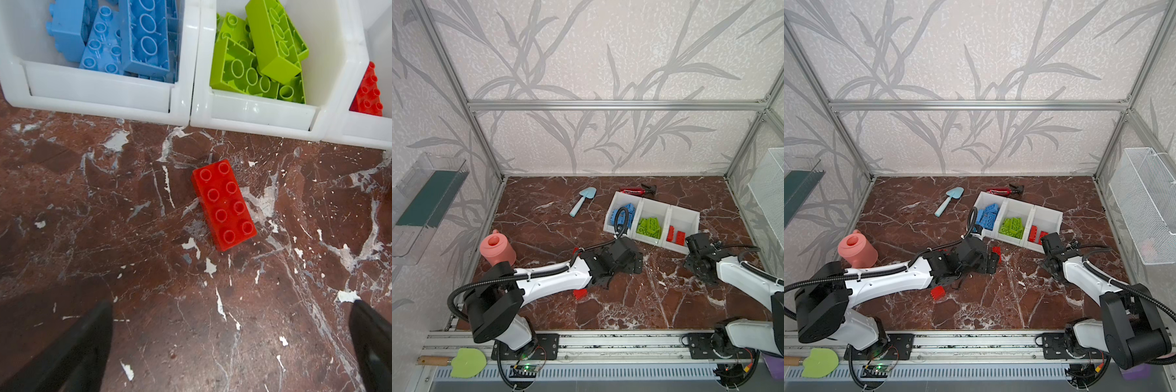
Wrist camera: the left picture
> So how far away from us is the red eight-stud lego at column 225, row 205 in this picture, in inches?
7.6 inches
